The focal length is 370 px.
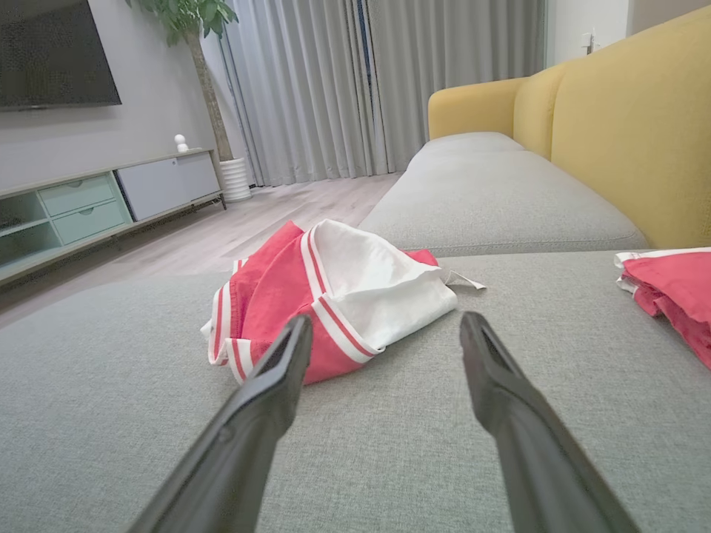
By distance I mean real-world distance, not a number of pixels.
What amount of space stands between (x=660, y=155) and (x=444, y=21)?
3318mm

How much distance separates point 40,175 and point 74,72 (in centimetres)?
66.4

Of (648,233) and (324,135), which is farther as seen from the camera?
(324,135)

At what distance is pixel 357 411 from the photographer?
0.782 feet

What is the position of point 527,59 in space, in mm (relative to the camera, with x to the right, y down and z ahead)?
(1505, -1811, 3198)

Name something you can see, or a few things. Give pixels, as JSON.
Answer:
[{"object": "garment", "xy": [329, 292]}]

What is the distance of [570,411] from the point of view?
20.9cm

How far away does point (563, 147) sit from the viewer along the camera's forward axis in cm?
126.7

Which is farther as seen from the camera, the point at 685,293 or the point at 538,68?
the point at 538,68

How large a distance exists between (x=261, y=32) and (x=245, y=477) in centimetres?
439.6

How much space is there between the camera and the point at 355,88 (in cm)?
365.9

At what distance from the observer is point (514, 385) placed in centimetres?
7.6

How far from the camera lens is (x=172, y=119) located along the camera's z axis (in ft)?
10.49

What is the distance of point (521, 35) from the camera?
123.85 inches

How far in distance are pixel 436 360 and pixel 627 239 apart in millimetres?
510

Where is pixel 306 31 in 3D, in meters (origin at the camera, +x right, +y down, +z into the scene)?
(-0.455, -2.200, 3.602)

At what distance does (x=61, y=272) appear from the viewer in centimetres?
217.9

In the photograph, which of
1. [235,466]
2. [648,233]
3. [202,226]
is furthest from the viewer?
[202,226]
